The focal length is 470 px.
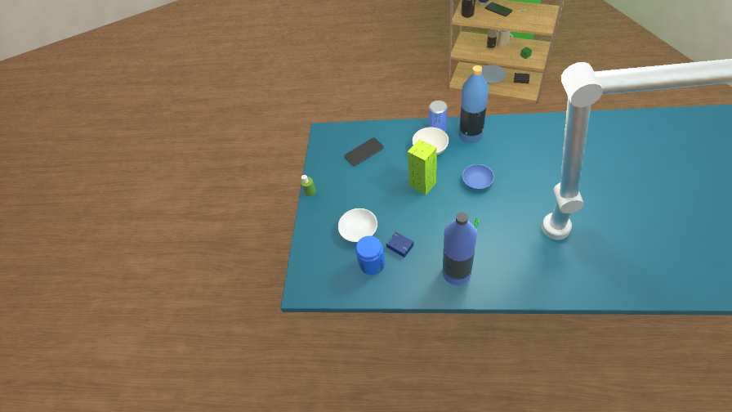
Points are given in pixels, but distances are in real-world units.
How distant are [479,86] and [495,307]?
2.345ft

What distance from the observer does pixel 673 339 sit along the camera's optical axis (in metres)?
2.07

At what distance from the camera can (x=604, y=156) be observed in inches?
64.72

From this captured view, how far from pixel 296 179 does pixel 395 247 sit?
4.822 feet

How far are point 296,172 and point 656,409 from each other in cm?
214.8

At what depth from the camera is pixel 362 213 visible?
1.60 metres

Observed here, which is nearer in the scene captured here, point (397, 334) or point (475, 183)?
point (475, 183)

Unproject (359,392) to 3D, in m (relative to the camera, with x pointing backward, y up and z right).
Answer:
(-2.092, -0.835, -0.031)

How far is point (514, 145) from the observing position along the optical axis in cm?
172.0

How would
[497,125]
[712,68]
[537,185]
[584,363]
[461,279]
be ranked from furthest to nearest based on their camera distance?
[584,363], [497,125], [537,185], [461,279], [712,68]

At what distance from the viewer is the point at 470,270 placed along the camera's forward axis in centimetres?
138.0

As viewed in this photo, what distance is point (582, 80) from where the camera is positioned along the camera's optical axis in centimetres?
98.2

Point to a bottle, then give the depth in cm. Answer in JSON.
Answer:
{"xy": [473, 106], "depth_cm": 159.9}

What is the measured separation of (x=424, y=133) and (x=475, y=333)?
1.01 meters

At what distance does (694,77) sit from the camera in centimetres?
99.4

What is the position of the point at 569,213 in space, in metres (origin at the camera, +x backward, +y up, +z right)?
(-1.389, -0.023, 0.603)

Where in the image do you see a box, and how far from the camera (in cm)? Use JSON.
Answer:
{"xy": [422, 166], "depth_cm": 151.7}

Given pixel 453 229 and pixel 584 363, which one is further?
pixel 584 363

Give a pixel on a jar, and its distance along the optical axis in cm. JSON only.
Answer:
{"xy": [370, 255], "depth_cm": 139.4}

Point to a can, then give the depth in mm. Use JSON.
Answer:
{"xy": [438, 115], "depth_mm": 1704}

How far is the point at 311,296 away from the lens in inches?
57.65
